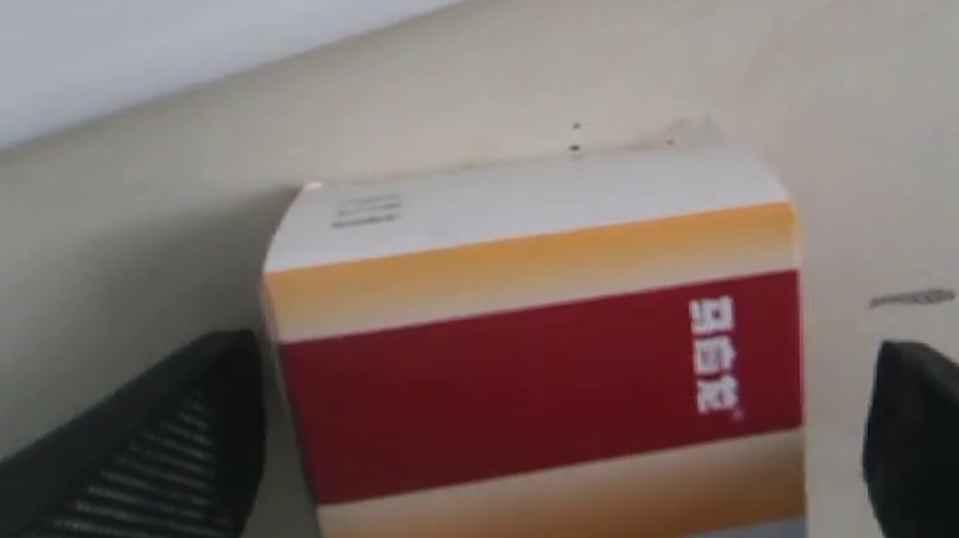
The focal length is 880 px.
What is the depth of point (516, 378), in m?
0.10
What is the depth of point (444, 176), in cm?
12.1
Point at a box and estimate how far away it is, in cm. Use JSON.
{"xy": [539, 358], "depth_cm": 9.8}
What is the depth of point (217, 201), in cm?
12.0
